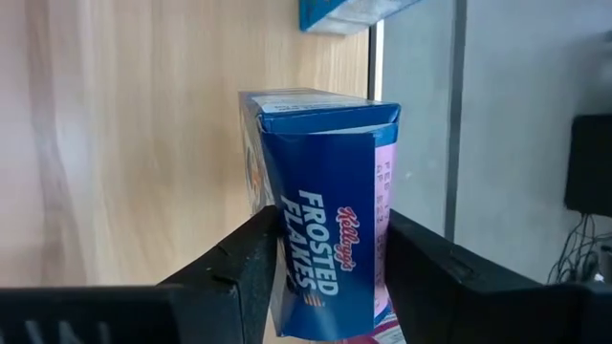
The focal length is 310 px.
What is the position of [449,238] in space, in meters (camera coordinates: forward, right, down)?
(1.574, 0.744, 0.345)

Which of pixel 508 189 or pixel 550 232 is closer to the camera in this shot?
pixel 508 189

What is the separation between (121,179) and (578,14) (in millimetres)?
2571

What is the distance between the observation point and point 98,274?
19.1cm

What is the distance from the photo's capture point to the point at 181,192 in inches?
8.11

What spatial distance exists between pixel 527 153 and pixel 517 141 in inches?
4.58

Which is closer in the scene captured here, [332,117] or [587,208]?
[332,117]

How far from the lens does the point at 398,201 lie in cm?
141.0

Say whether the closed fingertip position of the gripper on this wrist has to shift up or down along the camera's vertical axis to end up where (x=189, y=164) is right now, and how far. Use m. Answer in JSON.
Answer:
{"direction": "up", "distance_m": 0.022}

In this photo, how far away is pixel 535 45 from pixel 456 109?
706 millimetres

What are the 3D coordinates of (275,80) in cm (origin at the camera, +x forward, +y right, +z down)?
(22.4, -2.0, -6.5)

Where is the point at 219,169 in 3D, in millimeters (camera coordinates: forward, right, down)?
(214, -58, -1)

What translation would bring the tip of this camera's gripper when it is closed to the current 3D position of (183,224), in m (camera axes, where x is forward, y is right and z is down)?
(0.099, -0.092, 0.017)

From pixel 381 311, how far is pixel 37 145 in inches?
9.39

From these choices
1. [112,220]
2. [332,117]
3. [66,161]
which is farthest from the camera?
[66,161]

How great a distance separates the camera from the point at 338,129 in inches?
3.23

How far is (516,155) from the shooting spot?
5.689 ft

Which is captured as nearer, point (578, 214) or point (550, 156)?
point (550, 156)

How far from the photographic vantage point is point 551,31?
1753 millimetres

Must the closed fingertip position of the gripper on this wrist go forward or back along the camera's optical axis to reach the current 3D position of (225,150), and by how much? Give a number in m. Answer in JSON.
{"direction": "forward", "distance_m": 0.105}

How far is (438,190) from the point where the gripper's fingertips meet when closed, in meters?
1.54

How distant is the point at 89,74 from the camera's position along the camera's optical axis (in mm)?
178

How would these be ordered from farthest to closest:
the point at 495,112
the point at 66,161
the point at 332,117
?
the point at 495,112, the point at 66,161, the point at 332,117

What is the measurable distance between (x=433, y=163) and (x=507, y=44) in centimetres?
79.2

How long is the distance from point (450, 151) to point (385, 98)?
0.47 meters

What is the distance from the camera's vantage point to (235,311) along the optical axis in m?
0.06

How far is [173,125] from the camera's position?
0.20 m
